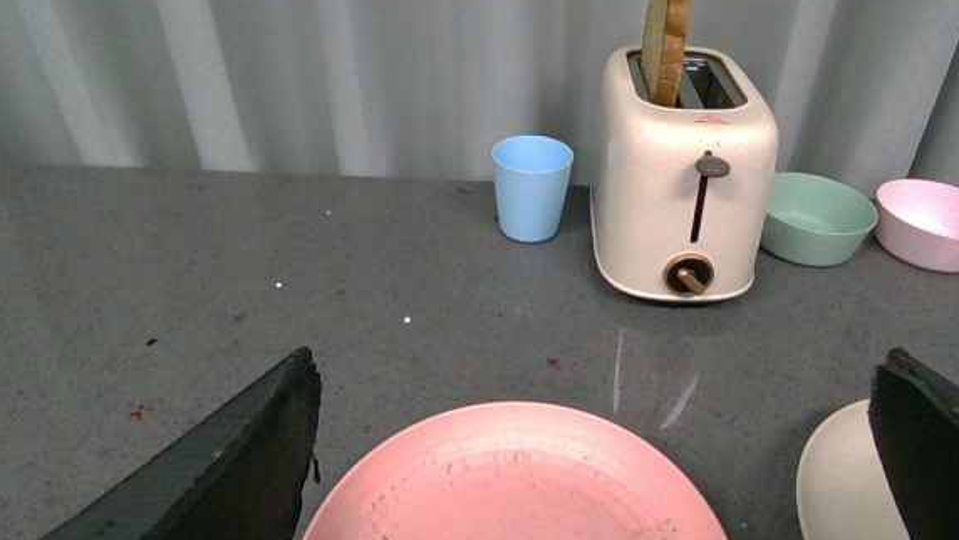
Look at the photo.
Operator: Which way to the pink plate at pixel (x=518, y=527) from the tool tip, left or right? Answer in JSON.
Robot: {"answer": "left"}
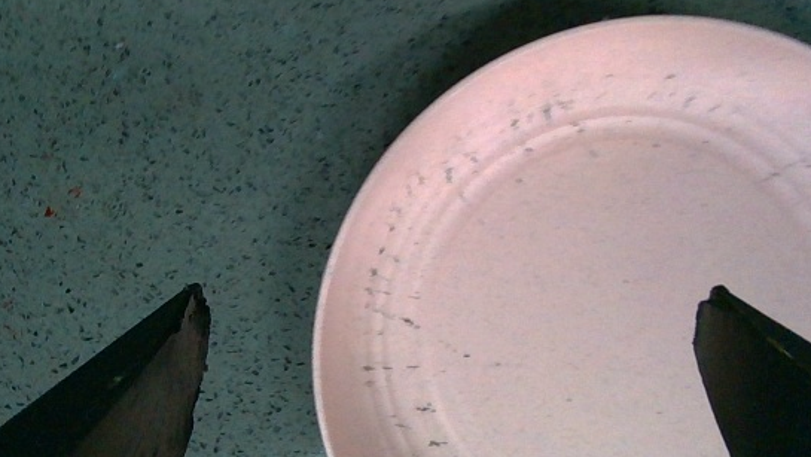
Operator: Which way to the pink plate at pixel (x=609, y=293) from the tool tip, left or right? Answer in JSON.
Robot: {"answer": "right"}
